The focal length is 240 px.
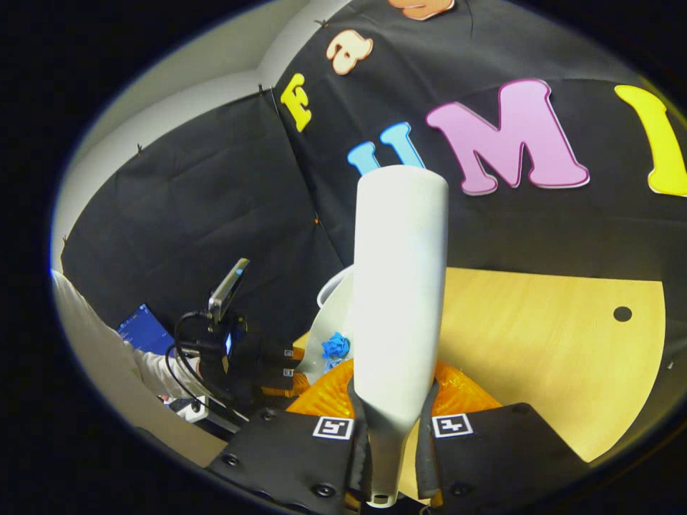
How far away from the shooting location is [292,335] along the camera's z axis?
1103mm

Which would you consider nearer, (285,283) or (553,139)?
(553,139)

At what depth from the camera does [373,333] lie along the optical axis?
88 mm

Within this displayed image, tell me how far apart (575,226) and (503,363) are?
0.40m

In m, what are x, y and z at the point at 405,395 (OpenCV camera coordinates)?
(0.025, 0.071, 0.083)

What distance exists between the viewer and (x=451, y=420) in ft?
0.18

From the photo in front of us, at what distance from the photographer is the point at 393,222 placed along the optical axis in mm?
84

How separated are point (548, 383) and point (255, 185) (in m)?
1.24

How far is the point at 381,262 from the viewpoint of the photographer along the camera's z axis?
8.6 centimetres

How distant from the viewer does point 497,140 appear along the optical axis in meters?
0.35

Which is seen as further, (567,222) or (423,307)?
(567,222)

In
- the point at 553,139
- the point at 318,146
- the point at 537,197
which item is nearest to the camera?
the point at 553,139

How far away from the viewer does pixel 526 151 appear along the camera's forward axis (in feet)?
1.02

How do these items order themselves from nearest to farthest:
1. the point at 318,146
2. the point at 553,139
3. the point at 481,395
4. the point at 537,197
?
the point at 481,395
the point at 553,139
the point at 537,197
the point at 318,146

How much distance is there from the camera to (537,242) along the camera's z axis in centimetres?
42.3

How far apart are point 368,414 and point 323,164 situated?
0.94 metres

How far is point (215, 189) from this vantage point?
89.4 centimetres

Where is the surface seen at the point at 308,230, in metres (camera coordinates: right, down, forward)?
(-0.170, -0.143, 1.067)

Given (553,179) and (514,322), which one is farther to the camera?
(514,322)

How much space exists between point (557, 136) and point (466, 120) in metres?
0.21

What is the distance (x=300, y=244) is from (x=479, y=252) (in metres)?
0.77

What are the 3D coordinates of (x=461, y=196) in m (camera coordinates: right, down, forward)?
(0.301, -0.187, 0.521)

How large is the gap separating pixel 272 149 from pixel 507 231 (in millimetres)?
1021
